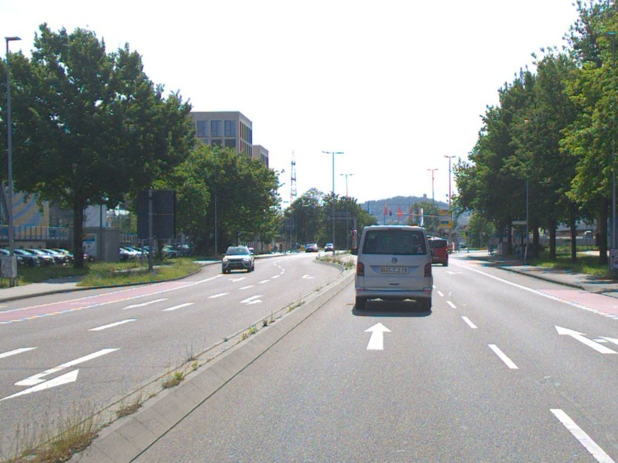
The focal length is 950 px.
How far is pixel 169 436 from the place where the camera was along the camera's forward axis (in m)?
7.72

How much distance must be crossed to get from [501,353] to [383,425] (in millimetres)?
5933

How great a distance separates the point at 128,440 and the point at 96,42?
173 ft

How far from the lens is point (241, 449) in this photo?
7.24m

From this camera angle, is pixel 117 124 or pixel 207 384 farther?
pixel 117 124

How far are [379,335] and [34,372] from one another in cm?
632

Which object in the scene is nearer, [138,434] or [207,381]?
[138,434]

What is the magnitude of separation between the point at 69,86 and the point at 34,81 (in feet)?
9.37

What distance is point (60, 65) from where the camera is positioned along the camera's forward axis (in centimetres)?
6053

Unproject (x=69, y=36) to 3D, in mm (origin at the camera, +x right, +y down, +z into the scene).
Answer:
(-14145, -11061, 58397)

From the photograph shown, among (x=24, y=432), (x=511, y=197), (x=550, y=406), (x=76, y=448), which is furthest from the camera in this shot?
(x=511, y=197)

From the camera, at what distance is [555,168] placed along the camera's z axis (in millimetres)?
60387

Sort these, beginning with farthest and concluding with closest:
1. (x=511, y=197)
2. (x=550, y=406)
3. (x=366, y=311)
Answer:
(x=511, y=197) > (x=366, y=311) > (x=550, y=406)

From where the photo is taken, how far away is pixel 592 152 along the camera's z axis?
43.2 meters

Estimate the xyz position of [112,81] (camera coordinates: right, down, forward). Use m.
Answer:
(-11.21, -8.20, 55.90)

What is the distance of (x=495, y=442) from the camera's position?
741cm

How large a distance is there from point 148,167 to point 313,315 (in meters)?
37.3

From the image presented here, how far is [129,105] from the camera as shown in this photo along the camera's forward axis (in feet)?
190

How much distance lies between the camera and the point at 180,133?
59.4 meters

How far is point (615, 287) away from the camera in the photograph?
3525cm

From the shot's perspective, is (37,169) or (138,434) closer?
(138,434)

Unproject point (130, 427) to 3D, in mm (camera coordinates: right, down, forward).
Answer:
(-1324, 1401, 7267)

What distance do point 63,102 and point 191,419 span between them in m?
49.9
